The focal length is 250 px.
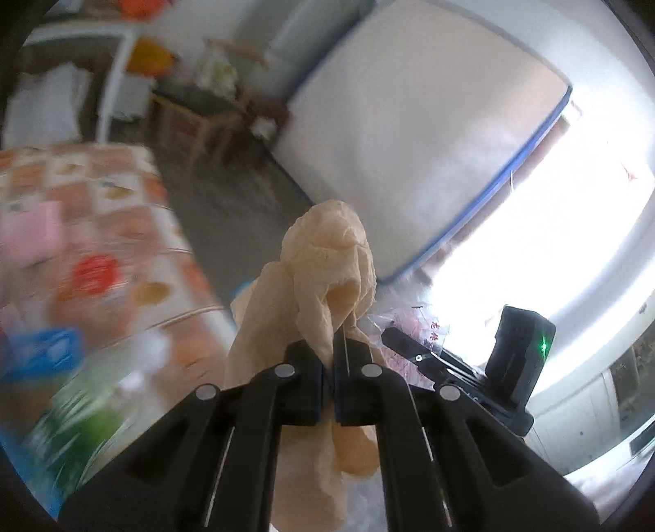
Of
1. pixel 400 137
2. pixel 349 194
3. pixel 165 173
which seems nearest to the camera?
pixel 165 173

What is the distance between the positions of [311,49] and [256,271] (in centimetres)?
172.7

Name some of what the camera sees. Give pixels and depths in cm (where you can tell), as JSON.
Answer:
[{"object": "patterned tabletop", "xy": [102, 196]}, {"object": "crumpled tan paper", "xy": [323, 278], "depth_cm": 10.0}]

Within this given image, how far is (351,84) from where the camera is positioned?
1404 mm

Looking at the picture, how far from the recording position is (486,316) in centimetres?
224.1

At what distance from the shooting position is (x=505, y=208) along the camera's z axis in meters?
1.92

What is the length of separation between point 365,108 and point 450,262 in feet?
5.55

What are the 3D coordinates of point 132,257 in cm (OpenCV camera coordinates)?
(-25.3, -0.4, 25.1)

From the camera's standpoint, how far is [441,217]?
4.213 feet

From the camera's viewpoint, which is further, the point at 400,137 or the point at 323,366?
the point at 400,137

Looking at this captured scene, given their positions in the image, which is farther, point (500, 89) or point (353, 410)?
point (500, 89)

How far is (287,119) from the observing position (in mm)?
1390

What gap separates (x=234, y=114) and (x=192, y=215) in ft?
1.78

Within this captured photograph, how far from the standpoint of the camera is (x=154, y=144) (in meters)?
1.13

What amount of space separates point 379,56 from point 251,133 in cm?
101.3

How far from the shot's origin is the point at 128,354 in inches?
7.15

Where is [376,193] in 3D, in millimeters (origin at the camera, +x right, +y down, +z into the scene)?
(283, -404, 1447)

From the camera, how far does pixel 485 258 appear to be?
2150 millimetres
